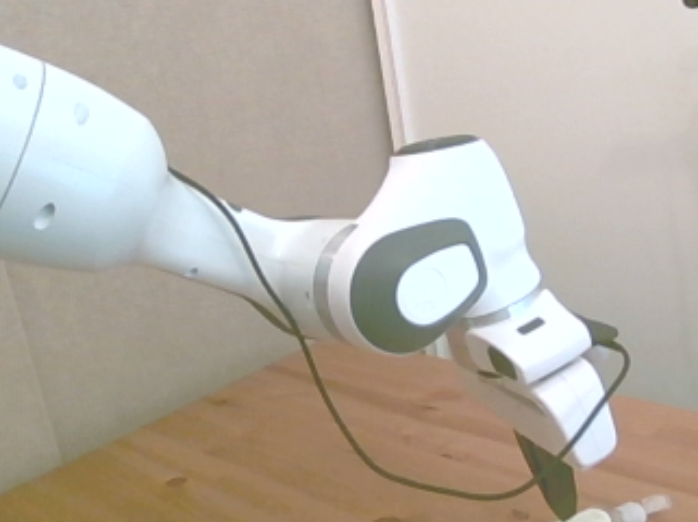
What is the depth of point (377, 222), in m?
0.590
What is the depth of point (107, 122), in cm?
45.2
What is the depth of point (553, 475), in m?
0.715
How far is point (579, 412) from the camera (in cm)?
61.8
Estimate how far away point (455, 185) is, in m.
0.612
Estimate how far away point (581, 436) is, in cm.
61.9
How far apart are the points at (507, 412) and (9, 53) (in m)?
0.451
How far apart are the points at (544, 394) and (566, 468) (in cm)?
13.7
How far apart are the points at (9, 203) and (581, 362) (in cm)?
38.8
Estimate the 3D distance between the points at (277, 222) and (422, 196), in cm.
12.7
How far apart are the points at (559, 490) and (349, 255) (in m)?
0.294
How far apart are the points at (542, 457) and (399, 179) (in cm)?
26.7
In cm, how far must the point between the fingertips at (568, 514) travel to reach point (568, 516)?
1.0
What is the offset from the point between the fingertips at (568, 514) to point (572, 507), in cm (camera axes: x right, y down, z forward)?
0.2, -0.9, -1.0
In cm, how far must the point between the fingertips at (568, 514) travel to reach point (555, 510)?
1.7
